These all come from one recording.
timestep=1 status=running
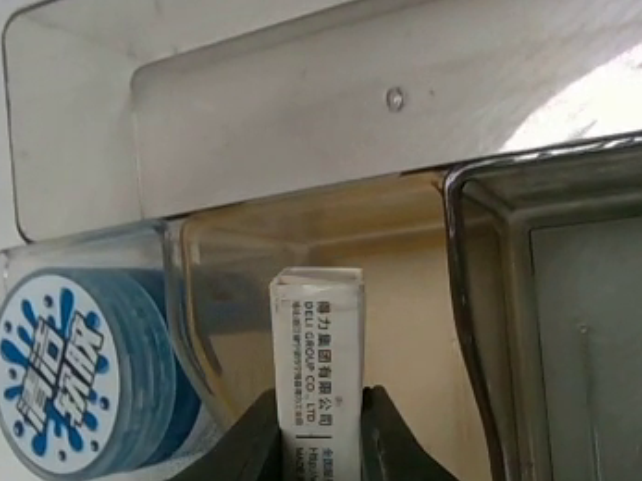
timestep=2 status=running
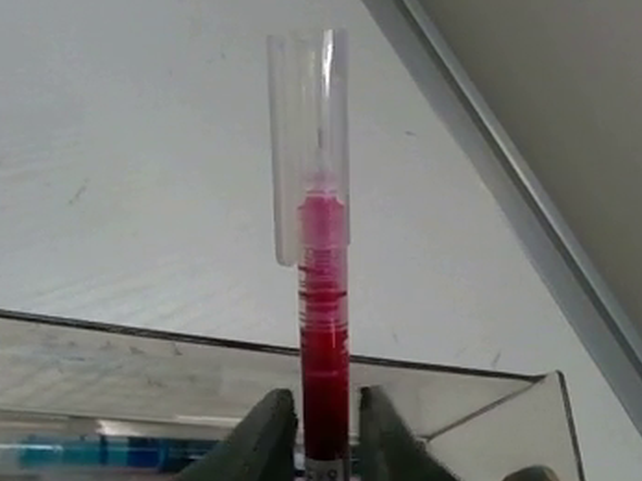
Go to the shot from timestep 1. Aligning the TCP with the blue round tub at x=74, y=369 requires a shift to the left.
